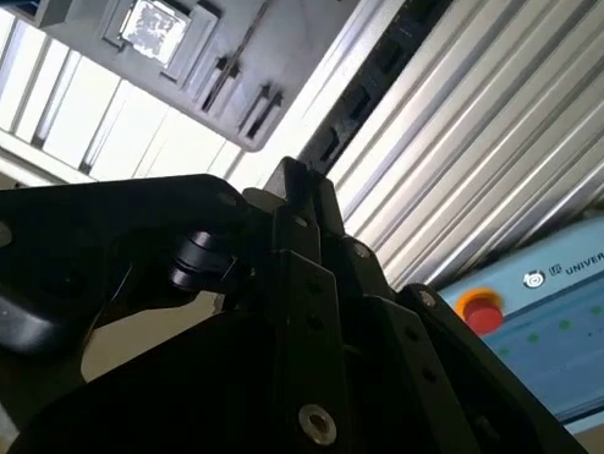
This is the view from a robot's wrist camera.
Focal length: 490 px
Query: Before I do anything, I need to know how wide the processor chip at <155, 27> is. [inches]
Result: 1.4
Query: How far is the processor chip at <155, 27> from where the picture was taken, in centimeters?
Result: 31.1
